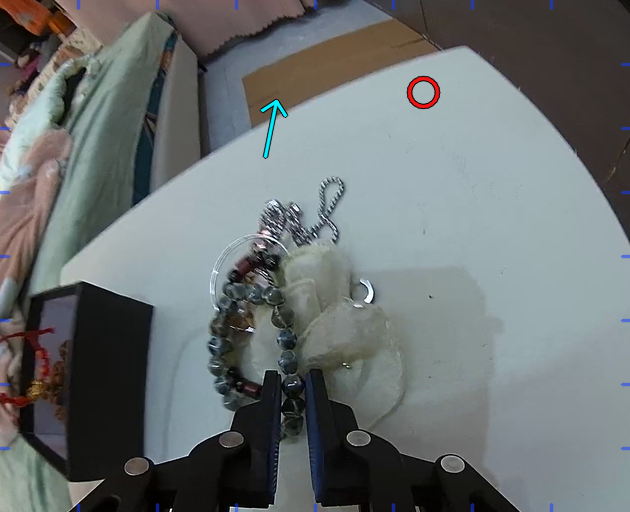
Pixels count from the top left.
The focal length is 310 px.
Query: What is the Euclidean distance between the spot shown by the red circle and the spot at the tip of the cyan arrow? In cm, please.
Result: 88.0
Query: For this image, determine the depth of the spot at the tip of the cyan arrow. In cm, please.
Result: 92.0
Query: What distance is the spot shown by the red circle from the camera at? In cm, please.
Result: 16.4
